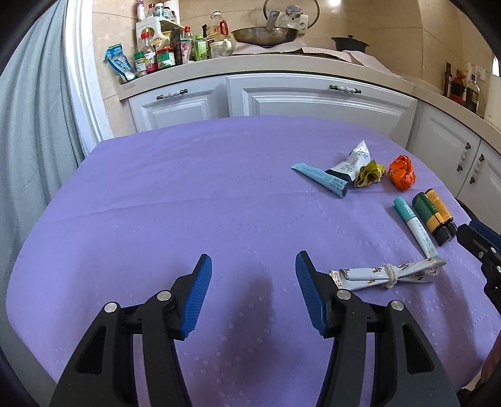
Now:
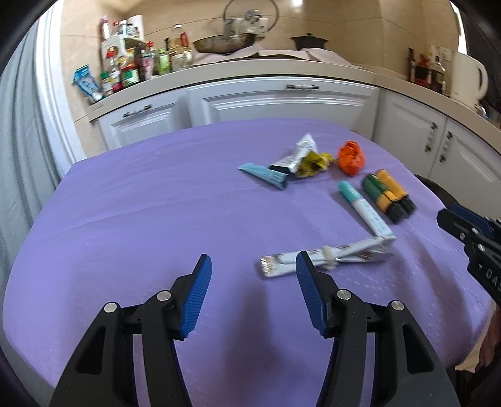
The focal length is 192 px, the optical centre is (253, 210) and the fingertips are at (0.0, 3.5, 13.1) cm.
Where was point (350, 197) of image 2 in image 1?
[406, 215]
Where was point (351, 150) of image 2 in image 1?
[404, 164]
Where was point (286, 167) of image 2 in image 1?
[347, 175]
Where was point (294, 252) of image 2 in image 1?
[360, 268]
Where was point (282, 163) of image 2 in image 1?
[341, 169]
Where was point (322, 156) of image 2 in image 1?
[377, 167]
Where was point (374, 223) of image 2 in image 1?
[425, 244]
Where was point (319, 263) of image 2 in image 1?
[382, 281]
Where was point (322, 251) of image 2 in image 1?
[385, 269]
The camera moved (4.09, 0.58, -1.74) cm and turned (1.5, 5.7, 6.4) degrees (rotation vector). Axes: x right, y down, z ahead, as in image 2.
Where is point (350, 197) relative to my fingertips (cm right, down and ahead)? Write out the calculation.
Same point in image 1: (406, 215)
Lens distortion: too large to triangulate
Depth by eye ≈ 19.2 cm
Right of the camera ≈ 10.7 cm
Down from the camera ≈ -1.4 cm
Offset = (right, down, depth) - fingertips = (10.7, -1.4, 19.2) - (0.0, 3.5, 13.1) = (10.7, -4.9, 6.1) cm
Between the fingers? no
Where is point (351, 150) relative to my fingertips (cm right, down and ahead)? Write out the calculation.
Same point in image 1: (404, 164)
Lens distortion: too large to triangulate
Depth by eye ≈ 22.9 cm
Right of the camera ≈ 13.4 cm
Down from the camera ≈ -8.2 cm
Offset = (right, down, depth) - fingertips = (13.4, -8.2, 22.9) - (0.0, 3.5, 13.1) = (13.4, -11.7, 9.8) cm
Between the fingers? no
